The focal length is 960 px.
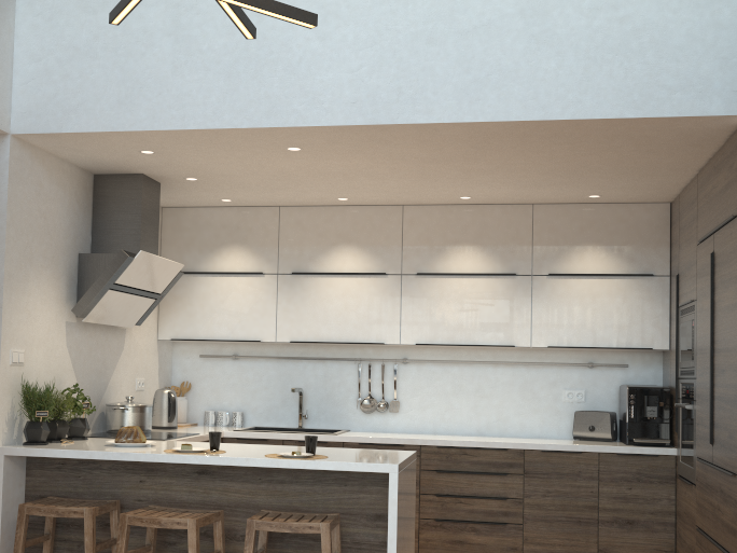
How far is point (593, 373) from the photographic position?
6.52 metres

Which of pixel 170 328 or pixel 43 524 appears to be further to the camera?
pixel 170 328

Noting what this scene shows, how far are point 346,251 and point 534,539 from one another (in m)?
2.24

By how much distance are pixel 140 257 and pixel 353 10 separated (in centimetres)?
188

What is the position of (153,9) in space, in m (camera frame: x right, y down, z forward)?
(-1.05, -1.30, 4.68)

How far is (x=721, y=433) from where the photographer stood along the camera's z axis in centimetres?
458

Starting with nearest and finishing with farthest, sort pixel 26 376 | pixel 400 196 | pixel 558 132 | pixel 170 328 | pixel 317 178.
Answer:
pixel 558 132 → pixel 26 376 → pixel 317 178 → pixel 400 196 → pixel 170 328

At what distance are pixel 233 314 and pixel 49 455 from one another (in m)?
2.26

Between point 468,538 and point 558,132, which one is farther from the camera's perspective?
point 468,538

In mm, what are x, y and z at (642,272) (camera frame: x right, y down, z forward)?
(1757, -24, 6230)

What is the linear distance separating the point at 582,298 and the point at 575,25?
2335 millimetres

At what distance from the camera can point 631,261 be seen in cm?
625

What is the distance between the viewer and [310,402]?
22.3 feet

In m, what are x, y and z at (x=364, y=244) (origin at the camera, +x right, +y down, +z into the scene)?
(-0.03, -0.22, 6.52)

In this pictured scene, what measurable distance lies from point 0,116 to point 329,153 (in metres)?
1.65

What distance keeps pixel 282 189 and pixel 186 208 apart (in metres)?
1.03

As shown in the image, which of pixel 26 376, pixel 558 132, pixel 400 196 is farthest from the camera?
pixel 400 196

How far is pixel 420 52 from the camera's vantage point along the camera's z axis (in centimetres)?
445

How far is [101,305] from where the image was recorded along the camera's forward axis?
17.8ft

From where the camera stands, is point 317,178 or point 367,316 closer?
point 317,178

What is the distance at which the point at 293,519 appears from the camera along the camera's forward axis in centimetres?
425

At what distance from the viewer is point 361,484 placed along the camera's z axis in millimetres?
4506

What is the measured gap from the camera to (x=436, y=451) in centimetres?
604
